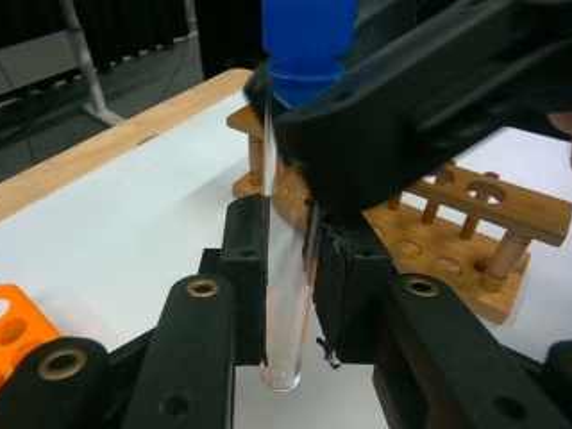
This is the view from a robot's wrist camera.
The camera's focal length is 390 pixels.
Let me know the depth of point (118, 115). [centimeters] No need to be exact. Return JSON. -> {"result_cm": 177}
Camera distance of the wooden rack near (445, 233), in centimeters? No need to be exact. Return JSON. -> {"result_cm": 32}
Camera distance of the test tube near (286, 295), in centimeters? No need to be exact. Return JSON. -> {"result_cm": 9}
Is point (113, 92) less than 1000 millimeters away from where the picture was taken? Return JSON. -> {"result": false}
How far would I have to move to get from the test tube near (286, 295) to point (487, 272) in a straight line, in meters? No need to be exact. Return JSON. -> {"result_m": 0.23}
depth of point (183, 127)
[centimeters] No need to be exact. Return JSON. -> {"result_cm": 47}
